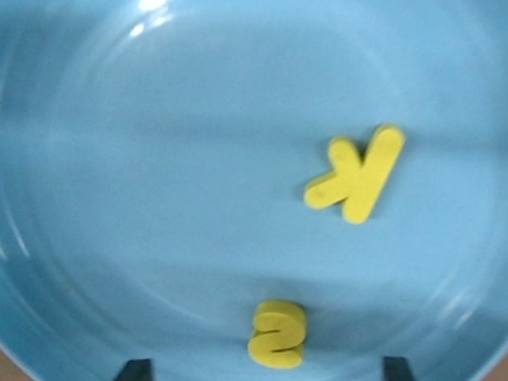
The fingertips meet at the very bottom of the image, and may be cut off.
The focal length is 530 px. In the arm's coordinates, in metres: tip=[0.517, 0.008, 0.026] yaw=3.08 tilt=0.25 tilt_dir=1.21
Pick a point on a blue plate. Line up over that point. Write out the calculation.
Blue plate: pixel (153, 37)
Spot straight below the gripper: (278, 330)
Offset right in the image ≈ -0.036 m
Offset up in the image ≈ 0.101 m
Image right, in the arm's axes = (cos(yaw), sin(yaw)) = (cos(3.08), sin(3.08)) = (-0.998, 0.062)
Image up, in the arm's axes = (-sin(yaw), cos(yaw)) = (-0.062, -0.998)
Move = offset right · image right + offset up · image up = -0.036 · (-0.998, 0.062) + 0.101 · (-0.062, -0.998) = (0.030, -0.103) m
Target = tip + move = (0.517, 0.008) + (0.030, -0.103) = (0.547, -0.095) m
Length of the move = √(0.030² + (-0.103)²) = 0.107 m
Already lined up (within 0.02 m)? 0.107 ≥ 0.02, so no
